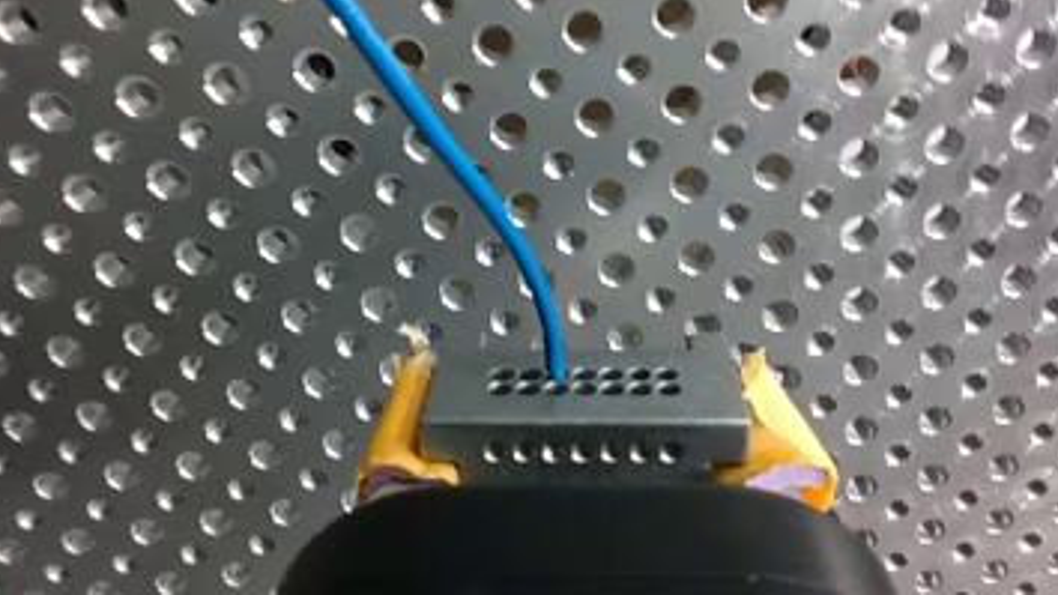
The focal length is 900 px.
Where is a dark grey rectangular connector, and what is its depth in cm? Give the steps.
Position in the image: (644, 423)
Edge pixels: (425, 422), (744, 411)
Span in pixels = sqrt((744 - 425)**2 + (422 - 411)**2) = 319 px
Physical span ~ 4.0 cm
Distance = focal length * physical span / span in pixels = 900 * 4.0 / 319 = 11.3 cm
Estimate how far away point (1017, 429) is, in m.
0.250
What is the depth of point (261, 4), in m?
0.194
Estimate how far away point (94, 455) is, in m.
0.242
